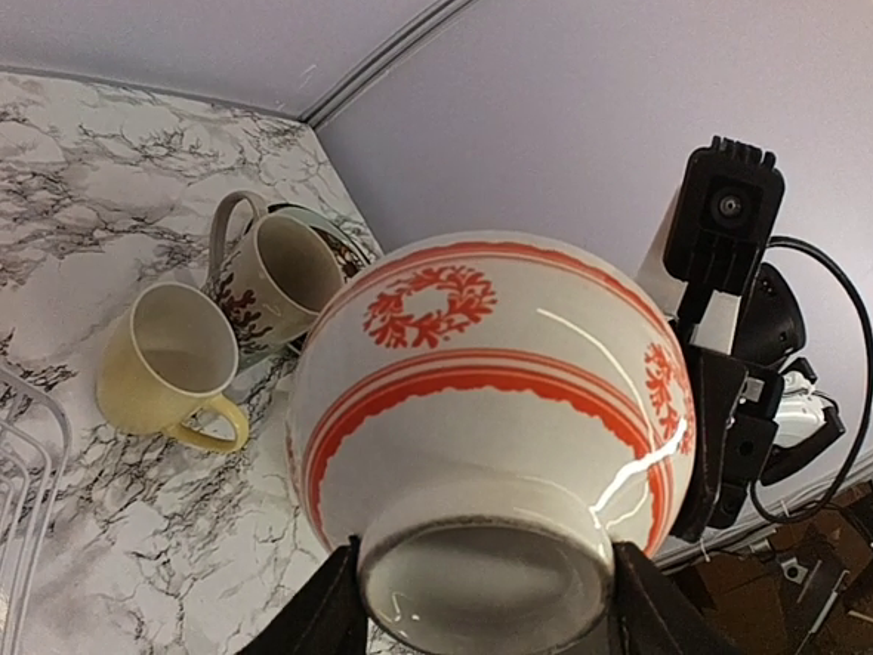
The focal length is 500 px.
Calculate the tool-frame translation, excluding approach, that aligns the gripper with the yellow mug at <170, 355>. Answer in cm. 22.8 cm to the left, then 7.5 cm down
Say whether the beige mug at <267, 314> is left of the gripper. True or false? true
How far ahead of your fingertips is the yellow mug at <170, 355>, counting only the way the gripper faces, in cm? 21.0 cm
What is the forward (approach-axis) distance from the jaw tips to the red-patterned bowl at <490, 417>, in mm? 10 mm
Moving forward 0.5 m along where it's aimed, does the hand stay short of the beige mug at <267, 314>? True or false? false
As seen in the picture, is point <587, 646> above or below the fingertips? below
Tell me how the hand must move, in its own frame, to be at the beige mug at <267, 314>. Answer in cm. 15.4 cm to the left, then 5.4 cm down, then 23.8 cm forward
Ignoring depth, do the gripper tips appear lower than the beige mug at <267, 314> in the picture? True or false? true
